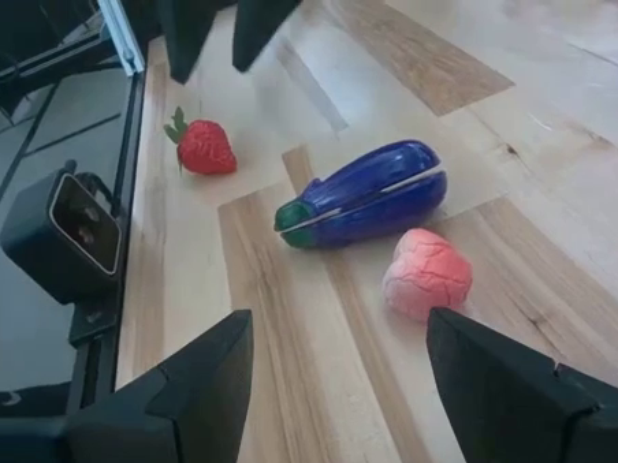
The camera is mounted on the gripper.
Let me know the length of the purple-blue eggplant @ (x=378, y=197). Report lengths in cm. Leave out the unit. 6.9
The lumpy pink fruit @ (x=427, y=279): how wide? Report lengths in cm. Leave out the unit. 2.6
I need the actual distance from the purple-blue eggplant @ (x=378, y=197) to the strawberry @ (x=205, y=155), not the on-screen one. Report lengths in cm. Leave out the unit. 12.4
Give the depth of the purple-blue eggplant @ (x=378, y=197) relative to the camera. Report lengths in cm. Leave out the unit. 17.6
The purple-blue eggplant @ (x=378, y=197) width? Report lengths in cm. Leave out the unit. 3.1
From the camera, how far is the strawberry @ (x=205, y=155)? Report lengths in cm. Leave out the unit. 25.9
